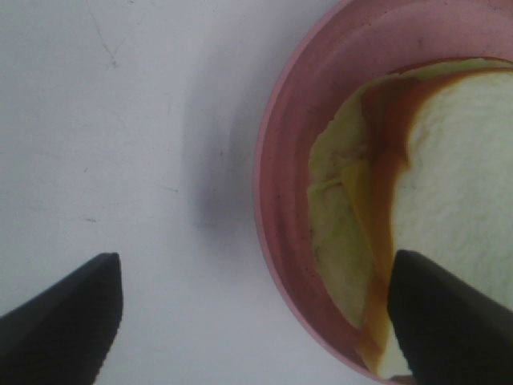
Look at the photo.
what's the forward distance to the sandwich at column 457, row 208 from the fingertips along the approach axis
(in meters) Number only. 0.058
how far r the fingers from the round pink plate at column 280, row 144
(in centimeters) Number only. 9.6
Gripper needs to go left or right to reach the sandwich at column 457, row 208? right
